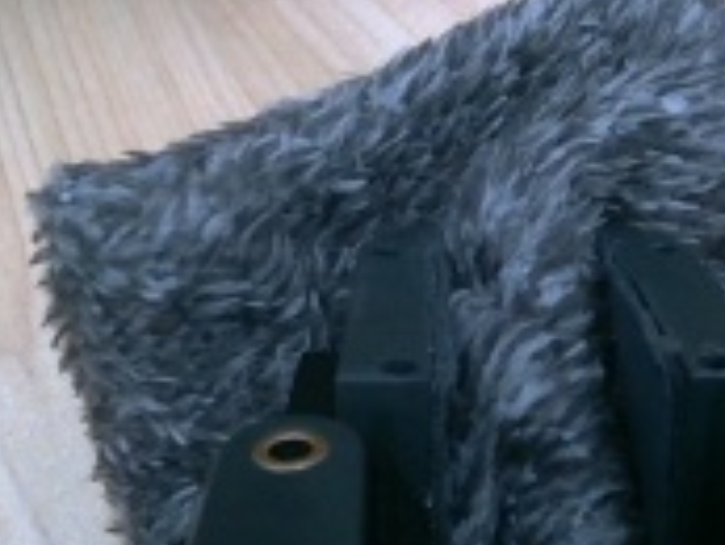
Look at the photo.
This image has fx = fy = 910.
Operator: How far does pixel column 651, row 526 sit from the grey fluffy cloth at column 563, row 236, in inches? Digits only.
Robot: 1.5
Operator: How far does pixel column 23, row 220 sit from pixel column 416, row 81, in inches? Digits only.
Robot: 2.9
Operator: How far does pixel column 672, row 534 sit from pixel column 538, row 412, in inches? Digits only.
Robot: 0.7
